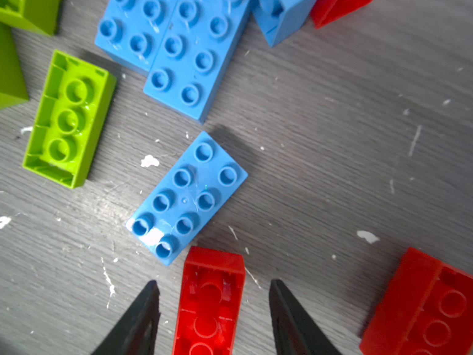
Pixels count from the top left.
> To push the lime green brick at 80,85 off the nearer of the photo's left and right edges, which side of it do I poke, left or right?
Right
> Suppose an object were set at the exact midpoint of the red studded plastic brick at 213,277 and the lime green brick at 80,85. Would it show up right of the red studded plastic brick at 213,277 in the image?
No
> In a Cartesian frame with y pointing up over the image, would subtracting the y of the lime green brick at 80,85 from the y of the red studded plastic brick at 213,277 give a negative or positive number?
Negative
